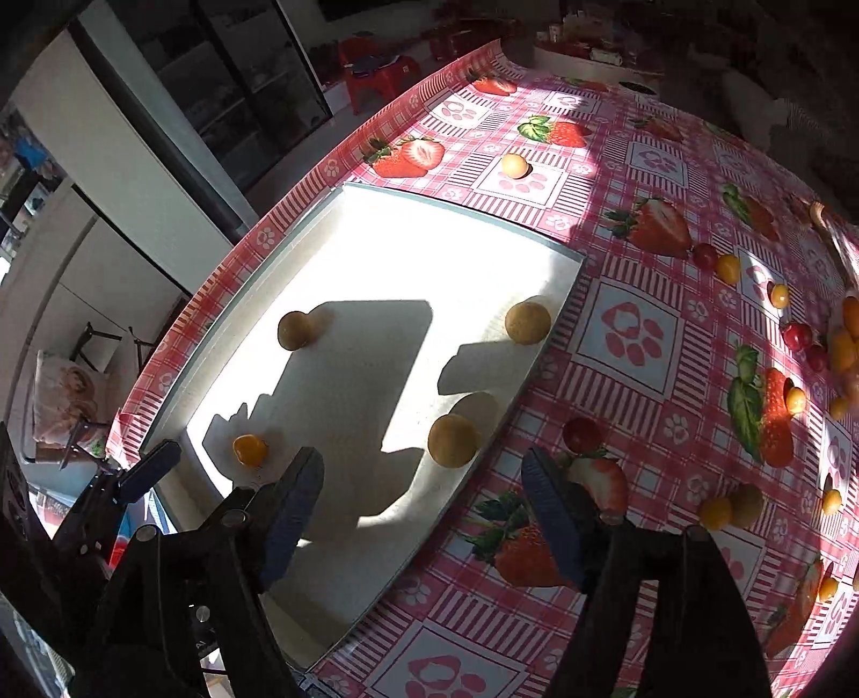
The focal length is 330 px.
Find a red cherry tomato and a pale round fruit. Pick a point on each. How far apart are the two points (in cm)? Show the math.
Red cherry tomato: pixel (583, 437), depth ≈ 15.3 cm
Pale round fruit: pixel (526, 321), depth ≈ 17.7 cm
Gap in the image plane ≈ 6.6 cm
Depth gap = 17.7 − 15.3 = 2.4 cm
Total distance = √(gap in the image plane² + depth gap²) = √(6.6² + 2.4²) = 7.0 cm
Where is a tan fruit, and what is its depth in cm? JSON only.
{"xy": [293, 328], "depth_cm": 21.0}
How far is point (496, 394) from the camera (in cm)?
18.3
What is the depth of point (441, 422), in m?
0.17
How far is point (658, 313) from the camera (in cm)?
18.0
